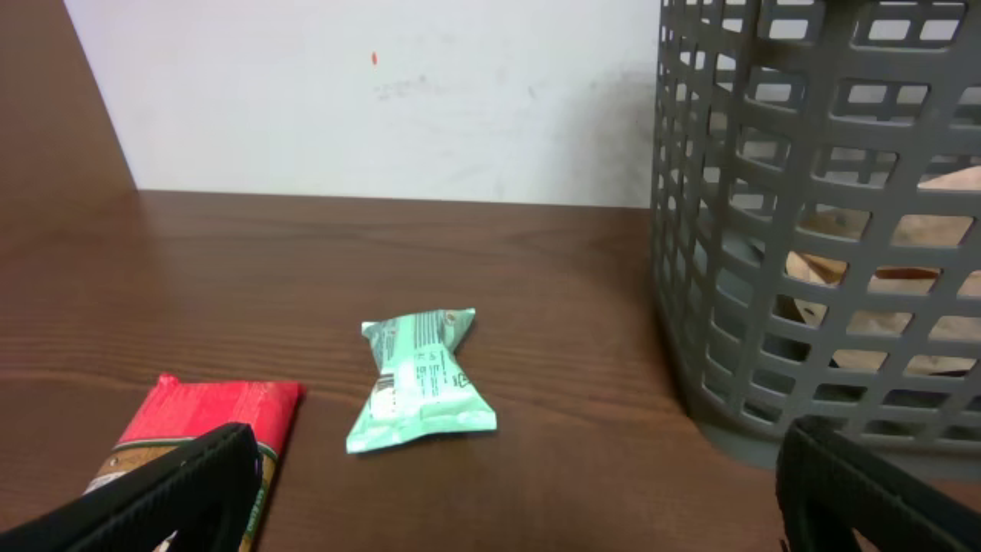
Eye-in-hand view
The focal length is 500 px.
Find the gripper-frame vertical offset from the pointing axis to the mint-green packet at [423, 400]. The gripper's vertical error to the mint-green packet at [423, 400], expressed in its own frame, is 4.9in down.
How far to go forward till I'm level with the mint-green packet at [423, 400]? Roughly 6.4in.
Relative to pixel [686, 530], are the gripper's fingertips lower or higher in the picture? In the picture, the gripper's fingertips appear higher than pixel [686, 530].
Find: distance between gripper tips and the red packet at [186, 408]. 10.9in from the fingertips.
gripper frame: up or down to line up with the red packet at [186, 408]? To aim directly at the red packet at [186, 408], the end effector must shift, in its own frame, down.
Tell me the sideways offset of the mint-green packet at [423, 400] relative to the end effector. 1.6in left, more or less.
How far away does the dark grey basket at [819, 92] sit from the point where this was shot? Depth: 6.8in.
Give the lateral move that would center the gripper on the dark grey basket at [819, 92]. 4.5in right to line up with the dark grey basket at [819, 92].
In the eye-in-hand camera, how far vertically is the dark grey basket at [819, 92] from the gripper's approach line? It's 2.1in up.
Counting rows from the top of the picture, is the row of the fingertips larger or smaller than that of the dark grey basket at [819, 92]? The row number is larger for the fingertips.
